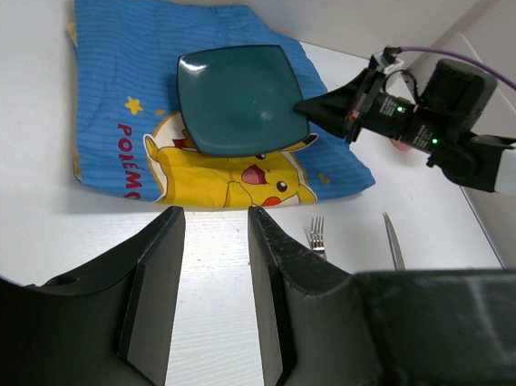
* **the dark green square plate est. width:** 7.2in.
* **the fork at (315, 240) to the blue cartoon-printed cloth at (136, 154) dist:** 11.3in.
